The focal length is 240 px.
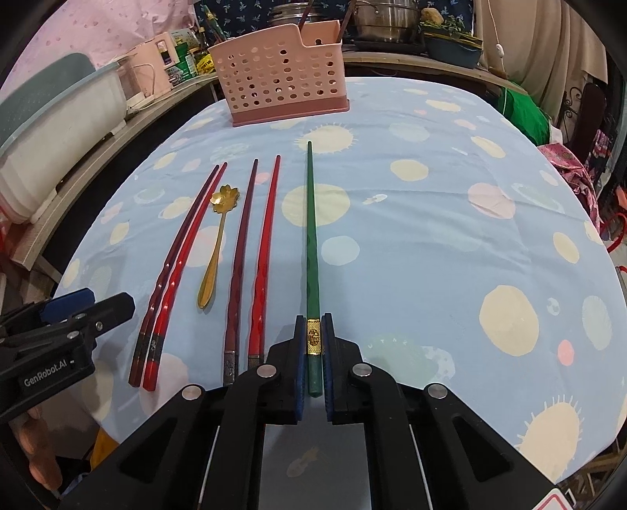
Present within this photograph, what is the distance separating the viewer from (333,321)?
132 millimetres

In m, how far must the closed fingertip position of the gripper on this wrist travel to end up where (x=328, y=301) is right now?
0.019

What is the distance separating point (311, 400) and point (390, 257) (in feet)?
0.317

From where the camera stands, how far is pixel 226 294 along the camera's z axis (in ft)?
0.498

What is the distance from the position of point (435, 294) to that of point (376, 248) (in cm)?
4.9

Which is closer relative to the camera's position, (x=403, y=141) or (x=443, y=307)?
(x=443, y=307)

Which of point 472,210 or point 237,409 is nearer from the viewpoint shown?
point 237,409

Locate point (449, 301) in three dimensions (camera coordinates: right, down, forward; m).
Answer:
(0.078, 0.022, 0.125)

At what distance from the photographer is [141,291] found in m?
0.165

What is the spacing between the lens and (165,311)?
0.484ft

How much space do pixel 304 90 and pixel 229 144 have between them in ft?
0.431

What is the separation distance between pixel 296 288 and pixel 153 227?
0.178 m

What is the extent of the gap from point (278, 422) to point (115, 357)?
16.1 centimetres

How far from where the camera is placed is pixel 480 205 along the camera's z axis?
0.162 meters

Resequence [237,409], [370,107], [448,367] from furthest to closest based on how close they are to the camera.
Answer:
[370,107], [448,367], [237,409]

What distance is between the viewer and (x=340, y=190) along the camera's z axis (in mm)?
194

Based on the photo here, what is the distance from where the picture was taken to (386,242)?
157 mm

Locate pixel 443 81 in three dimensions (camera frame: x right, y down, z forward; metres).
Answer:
(0.460, -0.656, 0.598)

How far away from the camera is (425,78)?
611 mm

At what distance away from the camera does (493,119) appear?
0.899ft

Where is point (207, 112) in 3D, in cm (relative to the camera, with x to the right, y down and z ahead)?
(-25.2, -35.1, 44.6)

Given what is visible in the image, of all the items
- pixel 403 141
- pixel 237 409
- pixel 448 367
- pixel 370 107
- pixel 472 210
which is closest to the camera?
pixel 237 409

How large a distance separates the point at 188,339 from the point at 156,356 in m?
0.029

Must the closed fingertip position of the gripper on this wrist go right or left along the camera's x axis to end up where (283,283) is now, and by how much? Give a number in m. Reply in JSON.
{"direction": "left", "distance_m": 0.021}

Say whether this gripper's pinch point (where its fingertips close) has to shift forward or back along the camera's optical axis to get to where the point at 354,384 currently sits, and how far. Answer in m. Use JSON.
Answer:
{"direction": "back", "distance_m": 0.055}

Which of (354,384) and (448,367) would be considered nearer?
(354,384)

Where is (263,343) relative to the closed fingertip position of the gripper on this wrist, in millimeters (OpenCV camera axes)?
(-30, 8, -1)
